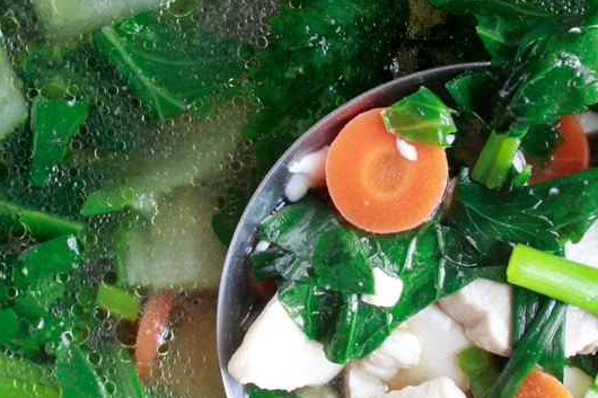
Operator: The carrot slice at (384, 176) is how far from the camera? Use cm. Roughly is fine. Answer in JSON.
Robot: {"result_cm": 36}
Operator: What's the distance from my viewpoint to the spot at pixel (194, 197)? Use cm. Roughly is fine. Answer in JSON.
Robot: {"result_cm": 38}
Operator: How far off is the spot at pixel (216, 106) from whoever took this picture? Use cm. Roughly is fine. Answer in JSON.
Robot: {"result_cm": 38}
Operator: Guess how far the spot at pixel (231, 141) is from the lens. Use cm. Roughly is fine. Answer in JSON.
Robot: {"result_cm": 38}
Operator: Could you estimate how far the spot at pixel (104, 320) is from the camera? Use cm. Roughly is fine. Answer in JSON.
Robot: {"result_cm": 38}
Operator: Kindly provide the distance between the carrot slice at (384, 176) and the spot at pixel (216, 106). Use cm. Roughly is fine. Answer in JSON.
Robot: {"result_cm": 4}
